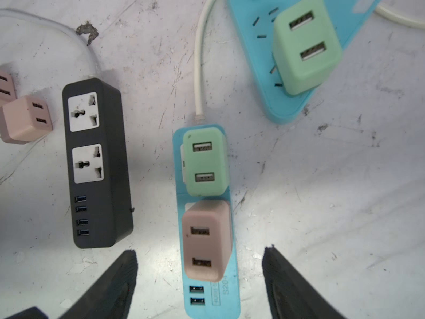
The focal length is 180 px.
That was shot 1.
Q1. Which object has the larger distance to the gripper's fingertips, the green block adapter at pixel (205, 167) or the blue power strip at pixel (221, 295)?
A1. blue power strip

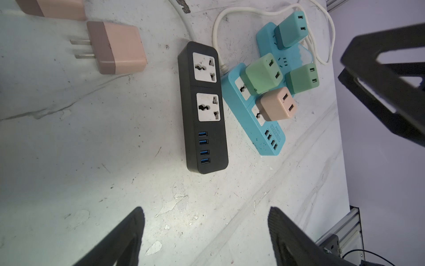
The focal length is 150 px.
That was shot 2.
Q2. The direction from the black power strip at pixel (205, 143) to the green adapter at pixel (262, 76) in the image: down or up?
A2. up

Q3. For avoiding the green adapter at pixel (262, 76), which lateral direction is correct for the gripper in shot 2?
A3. left

